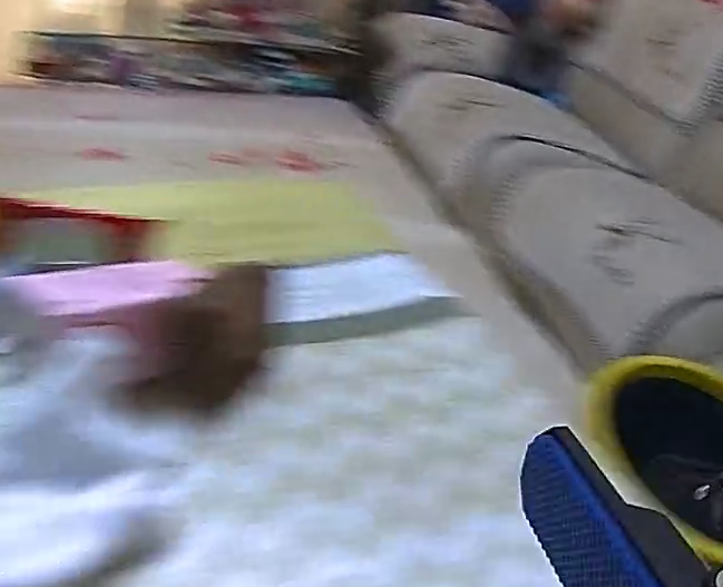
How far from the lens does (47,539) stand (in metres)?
0.227

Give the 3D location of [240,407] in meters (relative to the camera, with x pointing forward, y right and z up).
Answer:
(0.370, -0.066, -0.063)

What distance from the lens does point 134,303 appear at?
0.311m

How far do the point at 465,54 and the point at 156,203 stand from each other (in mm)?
1931

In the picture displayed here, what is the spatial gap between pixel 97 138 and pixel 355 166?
31.53 inches

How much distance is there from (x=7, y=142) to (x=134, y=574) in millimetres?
1894

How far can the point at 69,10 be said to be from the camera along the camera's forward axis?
2.512 metres

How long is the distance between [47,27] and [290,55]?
1.038 m

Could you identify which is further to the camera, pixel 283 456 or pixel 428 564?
pixel 283 456

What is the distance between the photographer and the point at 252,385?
0.384 metres

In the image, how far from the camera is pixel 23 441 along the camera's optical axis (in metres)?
0.234

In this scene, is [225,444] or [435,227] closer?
[225,444]

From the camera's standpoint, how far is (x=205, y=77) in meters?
2.487

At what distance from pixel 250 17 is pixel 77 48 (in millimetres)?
721

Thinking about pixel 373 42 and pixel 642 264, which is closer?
pixel 642 264

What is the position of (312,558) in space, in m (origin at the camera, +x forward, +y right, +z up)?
(0.299, -0.019, -0.122)

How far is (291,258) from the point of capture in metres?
0.491

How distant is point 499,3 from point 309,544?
2.371 meters

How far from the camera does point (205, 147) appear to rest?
2028 millimetres

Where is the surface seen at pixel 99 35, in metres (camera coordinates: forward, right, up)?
(2.480, -1.031, 1.045)

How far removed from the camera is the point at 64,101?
2.160 meters

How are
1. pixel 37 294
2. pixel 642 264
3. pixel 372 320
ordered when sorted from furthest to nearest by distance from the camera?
pixel 642 264
pixel 372 320
pixel 37 294

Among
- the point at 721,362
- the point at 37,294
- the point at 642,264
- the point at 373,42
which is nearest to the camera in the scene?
the point at 37,294
